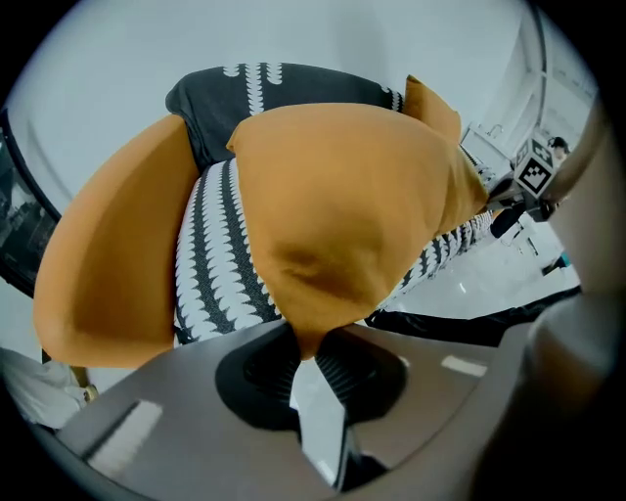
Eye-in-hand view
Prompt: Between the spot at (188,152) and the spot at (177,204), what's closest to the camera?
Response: The spot at (177,204).

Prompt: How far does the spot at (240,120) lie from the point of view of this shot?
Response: 0.36 metres.

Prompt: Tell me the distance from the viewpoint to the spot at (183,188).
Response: 0.26 metres.

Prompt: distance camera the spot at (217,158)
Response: 0.40 metres.

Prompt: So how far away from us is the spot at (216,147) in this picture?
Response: 0.38 metres.

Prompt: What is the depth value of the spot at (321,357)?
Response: 0.10 metres.

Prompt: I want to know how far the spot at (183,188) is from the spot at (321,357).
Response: 0.41 metres.

